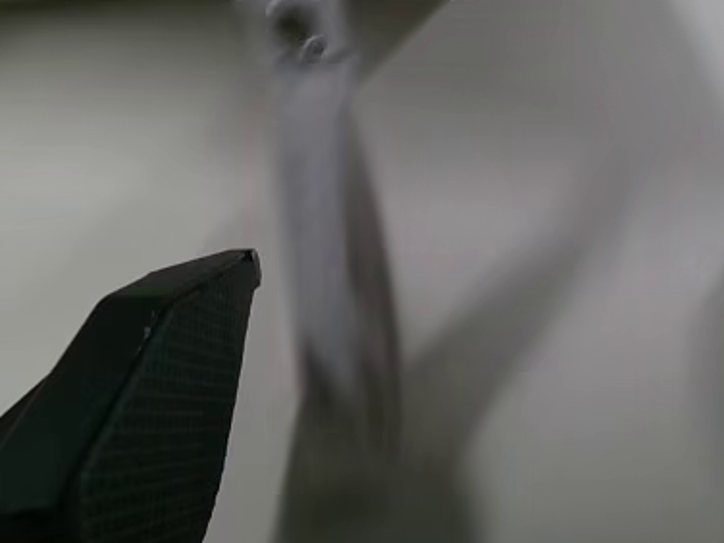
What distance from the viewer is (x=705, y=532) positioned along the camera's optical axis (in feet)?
0.286

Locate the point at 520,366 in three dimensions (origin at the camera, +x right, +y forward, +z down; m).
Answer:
(0.021, 0.098, 0.012)

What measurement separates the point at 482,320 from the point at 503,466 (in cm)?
1.9

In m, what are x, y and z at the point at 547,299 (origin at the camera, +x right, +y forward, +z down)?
(0.026, 0.104, 0.004)

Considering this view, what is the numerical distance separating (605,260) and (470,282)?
2.0cm

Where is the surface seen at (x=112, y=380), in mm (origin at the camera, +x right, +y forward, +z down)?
(-21, 67, 9)

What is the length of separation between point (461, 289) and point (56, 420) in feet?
0.186

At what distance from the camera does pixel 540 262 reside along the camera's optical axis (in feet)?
0.350

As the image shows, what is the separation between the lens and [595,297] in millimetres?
103

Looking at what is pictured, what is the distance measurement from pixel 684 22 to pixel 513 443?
0.273 feet

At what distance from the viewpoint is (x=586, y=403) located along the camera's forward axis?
0.095 metres

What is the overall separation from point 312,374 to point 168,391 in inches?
1.10

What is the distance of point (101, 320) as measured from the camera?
7.4 cm

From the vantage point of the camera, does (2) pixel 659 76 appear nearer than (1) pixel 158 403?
No

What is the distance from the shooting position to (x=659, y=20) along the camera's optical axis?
0.130m

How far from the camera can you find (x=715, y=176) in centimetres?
10.9

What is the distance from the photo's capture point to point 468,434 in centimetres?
9.7

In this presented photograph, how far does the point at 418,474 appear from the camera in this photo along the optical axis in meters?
0.096

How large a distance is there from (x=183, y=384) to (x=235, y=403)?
0.022m

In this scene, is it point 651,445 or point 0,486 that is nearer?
point 0,486
